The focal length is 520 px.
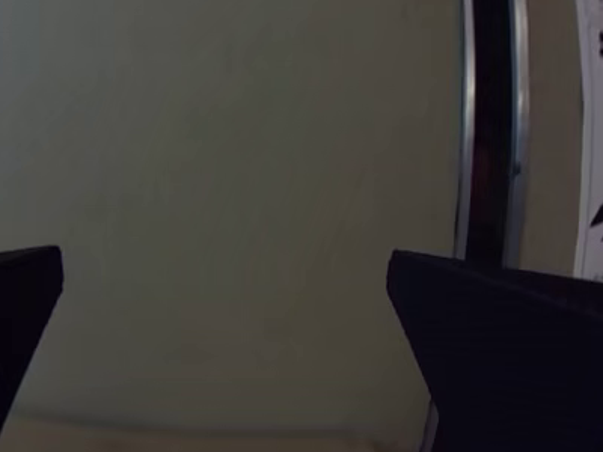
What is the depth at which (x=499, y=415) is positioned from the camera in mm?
76

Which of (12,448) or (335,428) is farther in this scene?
(335,428)

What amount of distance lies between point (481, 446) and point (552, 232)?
2.318 ft

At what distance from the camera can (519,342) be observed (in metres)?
0.07

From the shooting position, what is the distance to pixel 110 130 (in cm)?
56.8

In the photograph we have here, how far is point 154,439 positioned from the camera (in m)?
0.57

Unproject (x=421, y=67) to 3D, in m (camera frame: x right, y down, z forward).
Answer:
(0.162, -0.203, 0.650)

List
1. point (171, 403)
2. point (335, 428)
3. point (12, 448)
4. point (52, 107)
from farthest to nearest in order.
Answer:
point (335, 428) > point (171, 403) > point (52, 107) > point (12, 448)

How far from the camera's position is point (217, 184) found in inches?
23.69

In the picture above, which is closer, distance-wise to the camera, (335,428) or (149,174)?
(149,174)

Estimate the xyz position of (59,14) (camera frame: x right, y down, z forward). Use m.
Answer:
(-0.292, -0.252, 0.541)

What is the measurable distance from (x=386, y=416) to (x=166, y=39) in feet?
1.87

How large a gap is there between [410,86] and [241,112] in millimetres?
224

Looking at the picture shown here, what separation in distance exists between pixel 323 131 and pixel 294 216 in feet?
0.35

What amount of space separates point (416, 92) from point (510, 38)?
0.17 m

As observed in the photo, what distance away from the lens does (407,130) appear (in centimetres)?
65.1

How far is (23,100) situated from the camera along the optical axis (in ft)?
1.77

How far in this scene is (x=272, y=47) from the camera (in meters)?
0.60

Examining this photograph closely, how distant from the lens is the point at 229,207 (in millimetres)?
607

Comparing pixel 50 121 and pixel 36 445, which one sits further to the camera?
pixel 50 121

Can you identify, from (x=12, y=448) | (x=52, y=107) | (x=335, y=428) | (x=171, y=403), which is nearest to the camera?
(x=12, y=448)

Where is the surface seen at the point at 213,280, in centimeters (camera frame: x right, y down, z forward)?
(-10.3, 6.7, 61.0)

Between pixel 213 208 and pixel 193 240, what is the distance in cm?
4.4
